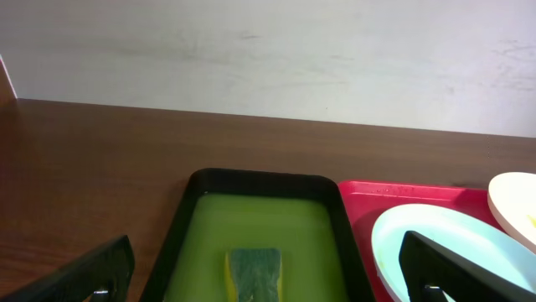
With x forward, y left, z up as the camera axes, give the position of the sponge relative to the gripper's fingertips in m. (0.154, 0.012, -0.072)
